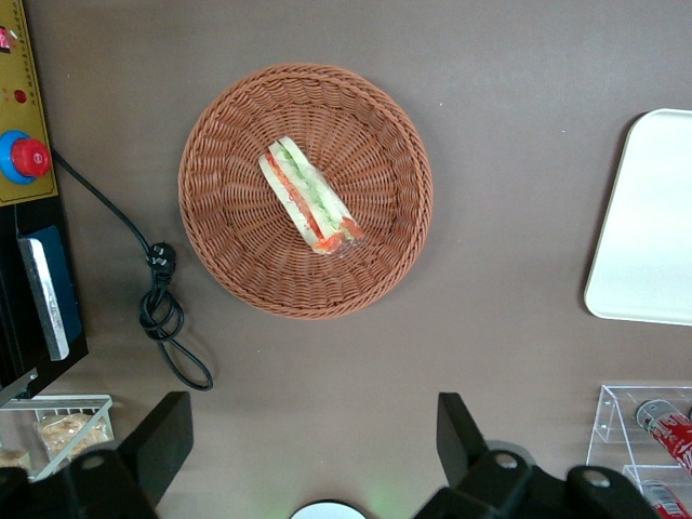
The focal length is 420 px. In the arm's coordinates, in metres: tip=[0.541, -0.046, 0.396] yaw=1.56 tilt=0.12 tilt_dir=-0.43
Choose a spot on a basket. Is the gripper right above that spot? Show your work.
Basket: at (305, 189)
Where the gripper would land: (348, 240)
Error right in the picture ≈ -0.046 m
Error up in the picture ≈ 0.052 m
Picture right, in the arm's axes = (cos(yaw), sin(yaw)) = (cos(1.56), sin(1.56)) = (0.011, 1.000)
Picture up, in the arm's axes = (-sin(yaw), cos(yaw)) = (-1.000, 0.011)
Move = error right × picture right + error up × picture up = -0.046 × (0.011, 1.000) + 0.052 × (-1.000, 0.011) = (-0.053, -0.045) m
New position = tip + move = (0.541, -0.046) + (-0.053, -0.045) = (0.488, -0.091) m
Length of the move = √((-0.053)² + (-0.045)²) = 0.070 m
Lined up (within 0.02 m)? 0.070 ≥ 0.02, so no
